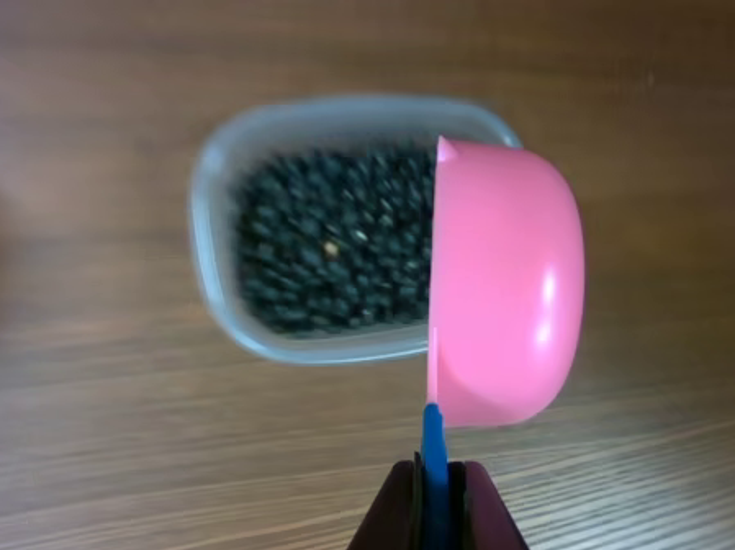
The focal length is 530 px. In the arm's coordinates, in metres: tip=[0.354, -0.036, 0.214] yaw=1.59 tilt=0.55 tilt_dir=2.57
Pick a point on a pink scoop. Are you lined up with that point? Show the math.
Pink scoop: pixel (508, 238)
Where the gripper would land: (316, 360)
Error right in the image ≈ 0.020 m
Error up in the image ≈ 0.047 m
Image right, in the arm's axes = (cos(yaw), sin(yaw)) = (cos(1.59), sin(1.59)) = (-0.019, 1.000)
Image up, in the arm's axes = (-sin(yaw), cos(yaw)) = (-1.000, -0.019)
Move = error right × image right + error up × image up = 0.020 × (-0.019, 1.000) + 0.047 × (-1.000, -0.019) = (-0.047, 0.019) m
Goal = tip + move = (0.354, -0.036) + (-0.047, 0.019) = (0.307, -0.017) m
Distance to move = √((-0.047)² + 0.019²) = 0.051 m
Lined up (within 0.02 m)? 0.051 ≥ 0.02, so no
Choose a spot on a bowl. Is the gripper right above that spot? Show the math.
Bowl: pixel (344, 121)
Where the gripper would land: (316, 360)
Error right in the image ≈ 0.005 m
Error up in the image ≈ 0.118 m
Image right, in the arm's axes = (cos(yaw), sin(yaw)) = (cos(1.59), sin(1.59)) = (-0.019, 1.000)
Image up, in the arm's axes = (-sin(yaw), cos(yaw)) = (-1.000, -0.019)
Move = error right × image right + error up × image up = 0.005 × (-0.019, 1.000) + 0.118 × (-1.000, -0.019) = (-0.118, 0.003) m
Goal = tip + move = (0.354, -0.036) + (-0.118, 0.003) = (0.236, -0.033) m
Distance to move = √((-0.118)² + 0.003²) = 0.118 m
Lined up (within 0.02 m)? 0.118 ≥ 0.02, so no
